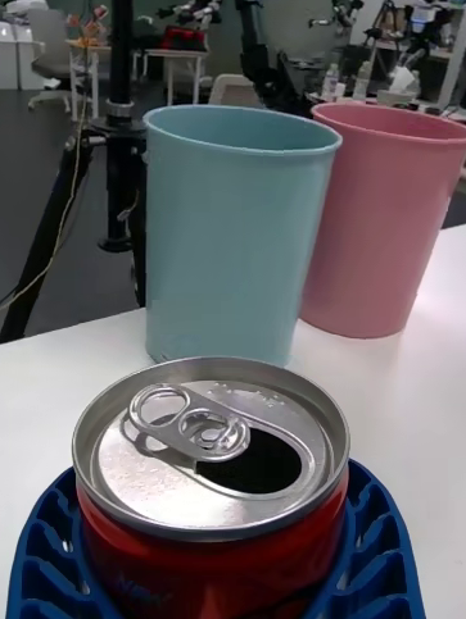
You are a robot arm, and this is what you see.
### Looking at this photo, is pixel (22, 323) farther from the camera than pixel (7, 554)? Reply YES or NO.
YES

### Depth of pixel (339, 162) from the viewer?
47.7 cm, roughly.

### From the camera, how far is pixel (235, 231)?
Maybe 37.6 cm.

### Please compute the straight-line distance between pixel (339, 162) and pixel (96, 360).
Looks like 30.0 cm.

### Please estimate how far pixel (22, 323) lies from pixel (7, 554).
Roughly 63.6 cm.

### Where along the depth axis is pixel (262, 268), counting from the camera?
The depth is 39.9 cm.

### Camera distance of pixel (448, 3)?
It's roughly 636.9 cm from the lens.

